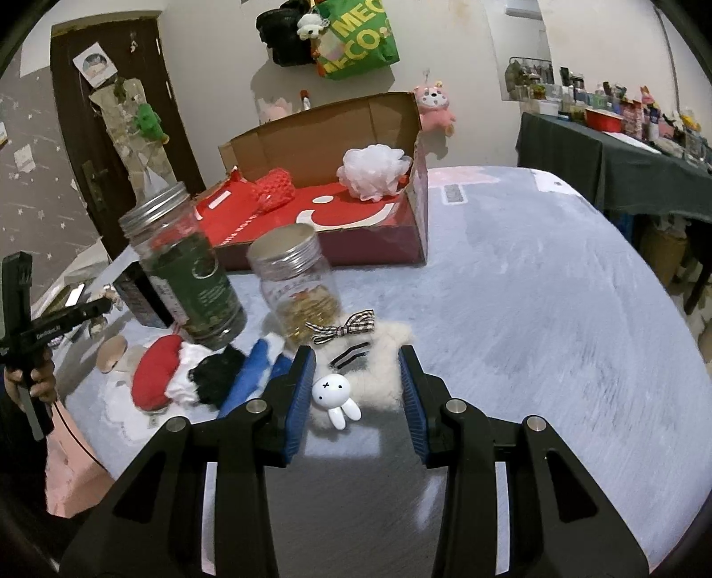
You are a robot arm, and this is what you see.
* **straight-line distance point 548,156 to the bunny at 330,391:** 1.090m
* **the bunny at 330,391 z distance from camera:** 0.101m
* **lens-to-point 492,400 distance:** 0.120m
